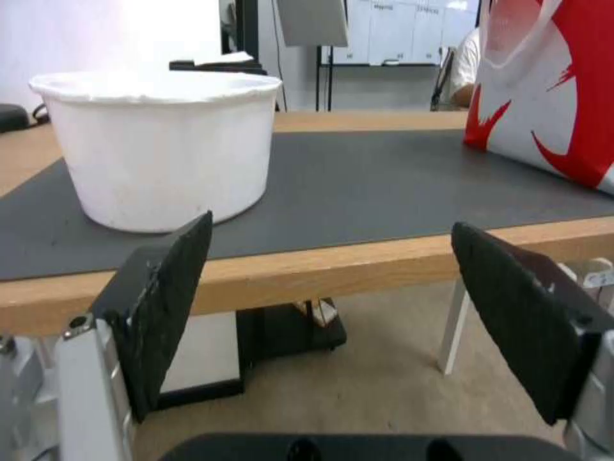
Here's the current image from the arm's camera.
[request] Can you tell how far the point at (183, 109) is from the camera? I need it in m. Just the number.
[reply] 0.249
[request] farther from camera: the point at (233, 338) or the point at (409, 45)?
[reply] point at (409, 45)
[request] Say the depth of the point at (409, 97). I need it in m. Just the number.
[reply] 3.323
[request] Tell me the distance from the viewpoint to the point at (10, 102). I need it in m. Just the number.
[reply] 0.711
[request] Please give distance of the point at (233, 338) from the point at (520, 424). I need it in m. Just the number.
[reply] 1.039
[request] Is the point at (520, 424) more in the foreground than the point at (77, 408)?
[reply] nope
